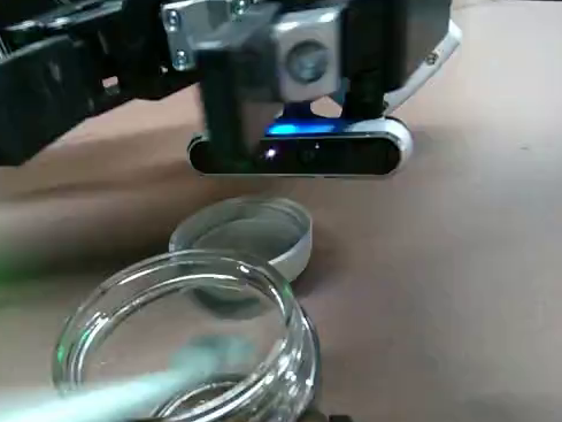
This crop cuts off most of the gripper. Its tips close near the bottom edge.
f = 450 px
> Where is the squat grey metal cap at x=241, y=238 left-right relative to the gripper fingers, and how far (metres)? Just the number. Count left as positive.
-0.019
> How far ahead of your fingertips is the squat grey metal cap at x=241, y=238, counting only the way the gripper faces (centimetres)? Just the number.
13.1
